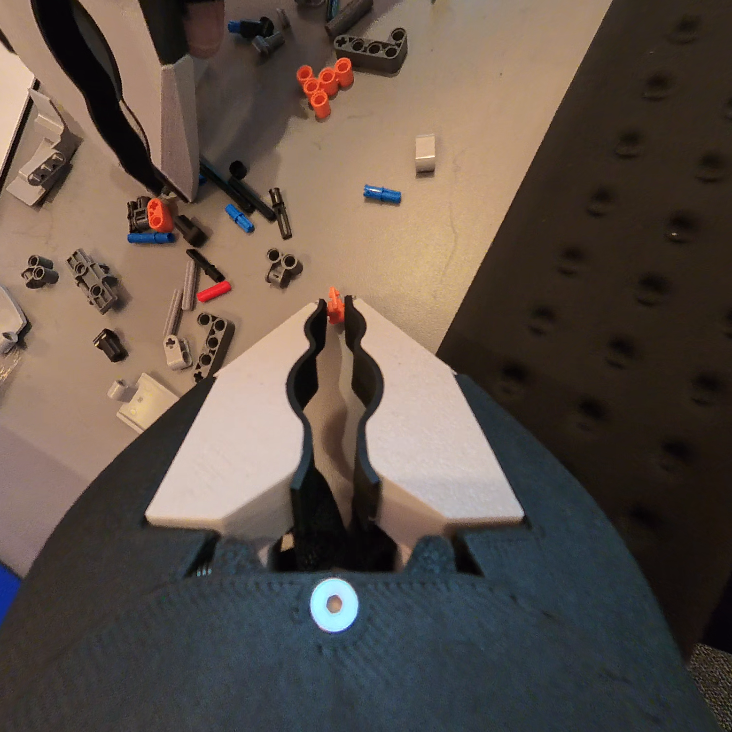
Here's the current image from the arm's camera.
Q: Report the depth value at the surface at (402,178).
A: 0.160 metres.
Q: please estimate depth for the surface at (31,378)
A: 0.182 metres.
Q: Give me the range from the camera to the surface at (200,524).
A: 0.063 metres.
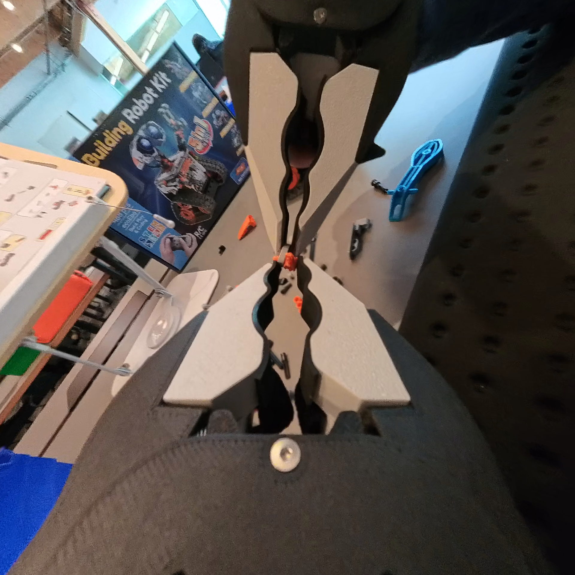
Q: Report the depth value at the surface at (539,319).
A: 0.121 metres.
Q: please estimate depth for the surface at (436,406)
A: 0.062 metres.
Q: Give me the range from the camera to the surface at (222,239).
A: 0.448 metres.
